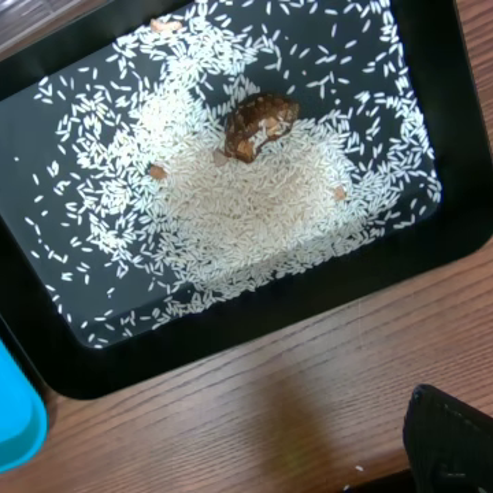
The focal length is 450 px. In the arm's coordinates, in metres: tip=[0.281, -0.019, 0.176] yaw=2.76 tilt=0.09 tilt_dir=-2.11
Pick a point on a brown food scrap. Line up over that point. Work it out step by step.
Brown food scrap: pixel (263, 117)
Spot straight below the gripper: (188, 201)
Offset right in the picture ≈ 0.039 m
Offset up in the picture ≈ 0.051 m
Picture right, in the arm's axes = (cos(yaw), sin(yaw)) = (cos(2.76), sin(2.76)) = (-0.928, 0.372)
Picture up, in the arm's axes = (-sin(yaw), cos(yaw)) = (-0.372, -0.928)
Move = offset right · picture right + offset up · picture up = 0.039 · (-0.928, 0.372) + 0.051 · (-0.372, -0.928) = (-0.055, -0.033) m
Goal = tip + move = (0.281, -0.019) + (-0.055, -0.033) = (0.226, -0.052) m
Length of the move = √((-0.055)² + (-0.033)²) = 0.064 m
Lined up before the move (within 0.02 m)? 0.064 ≥ 0.02, so no
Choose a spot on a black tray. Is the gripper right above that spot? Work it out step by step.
Black tray: pixel (86, 371)
Spot straight below the gripper: (188, 201)
Offset right in the picture ≈ -0.065 m
Offset up in the picture ≈ -0.109 m
Picture right, in the arm's axes = (cos(yaw), sin(yaw)) = (cos(2.76), sin(2.76)) = (-0.928, 0.372)
Picture up, in the arm's axes = (-sin(yaw), cos(yaw)) = (-0.372, -0.928)
Move = offset right · picture right + offset up · picture up = -0.065 · (-0.928, 0.372) + (-0.109) · (-0.372, -0.928) = (0.101, 0.077) m
Goal = tip + move = (0.281, -0.019) + (0.101, 0.077) = (0.382, 0.058) m
Length of the move = √(0.101² + 0.077²) = 0.127 m
Lined up (within 0.02 m)? 0.127 ≥ 0.02, so no
